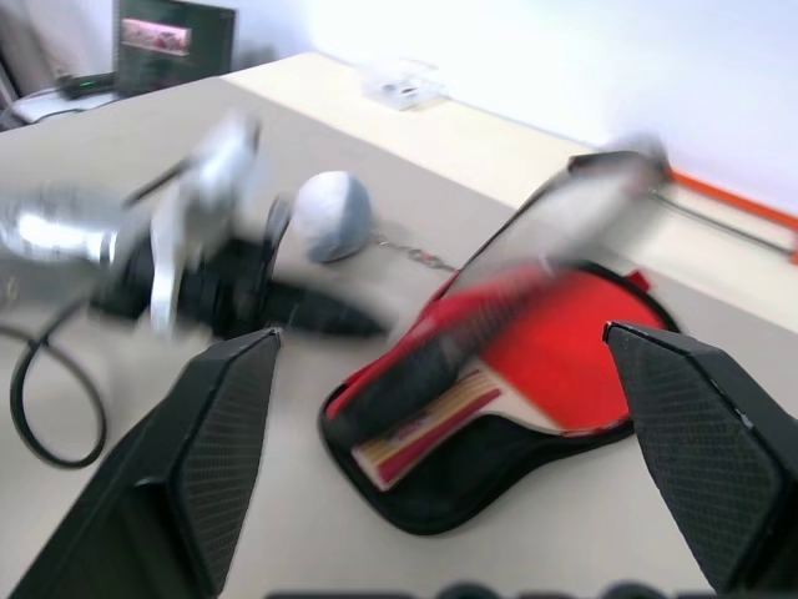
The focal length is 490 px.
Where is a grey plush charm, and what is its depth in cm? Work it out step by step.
Position in the image: (331, 219)
Opposite edges: (331, 171), (331, 260)
Size in pixels = 260 − 171 = 89 px
True size ≈ 7.1 cm
Distance = focal length × true size / size in pixels = 490 × 7.1 / 89 = 39.1 cm
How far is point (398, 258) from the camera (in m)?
0.42
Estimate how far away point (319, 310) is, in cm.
29.4
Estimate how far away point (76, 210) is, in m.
0.26
